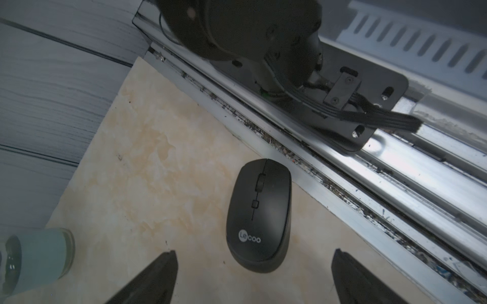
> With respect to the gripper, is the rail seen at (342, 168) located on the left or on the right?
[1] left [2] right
[2]
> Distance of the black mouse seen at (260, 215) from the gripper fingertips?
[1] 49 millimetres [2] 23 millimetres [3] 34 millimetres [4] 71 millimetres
[1]
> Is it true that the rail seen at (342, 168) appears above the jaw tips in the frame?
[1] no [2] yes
[2]
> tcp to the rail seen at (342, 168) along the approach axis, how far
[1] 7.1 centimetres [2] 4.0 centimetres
[1]
